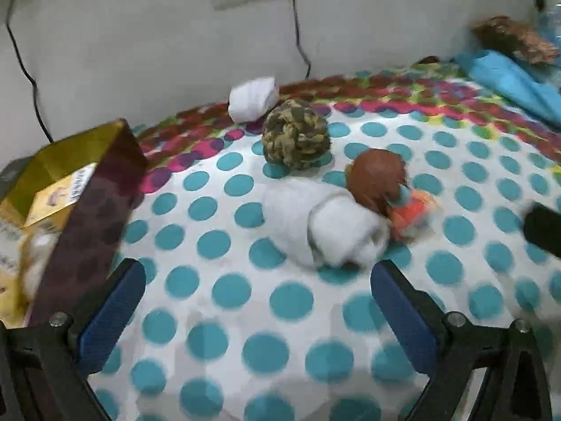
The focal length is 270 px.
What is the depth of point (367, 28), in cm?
29.9
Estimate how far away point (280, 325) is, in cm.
13.3
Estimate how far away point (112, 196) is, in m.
0.198
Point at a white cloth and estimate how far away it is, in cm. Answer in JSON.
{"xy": [253, 98], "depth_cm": 25.7}
